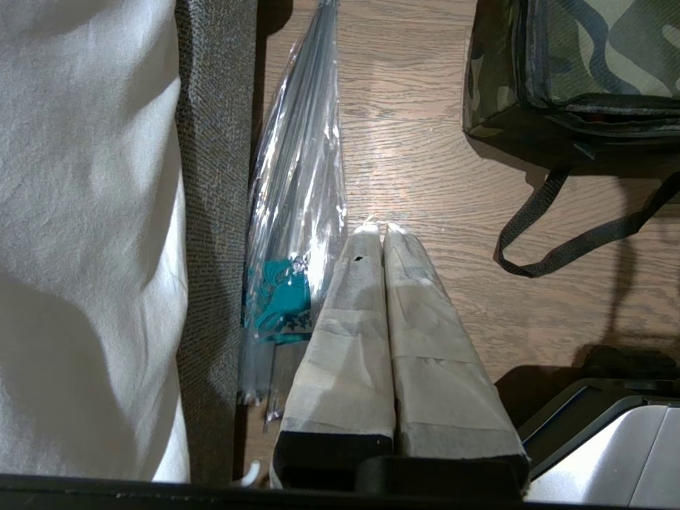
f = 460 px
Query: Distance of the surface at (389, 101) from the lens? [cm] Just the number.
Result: 61.7
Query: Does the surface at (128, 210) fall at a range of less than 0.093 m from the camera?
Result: No
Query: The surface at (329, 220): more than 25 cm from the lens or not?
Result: Yes
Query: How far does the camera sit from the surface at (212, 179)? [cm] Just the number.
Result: 36.3
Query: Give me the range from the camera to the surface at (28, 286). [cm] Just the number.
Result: 16.0
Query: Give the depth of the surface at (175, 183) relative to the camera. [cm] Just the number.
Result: 27.2
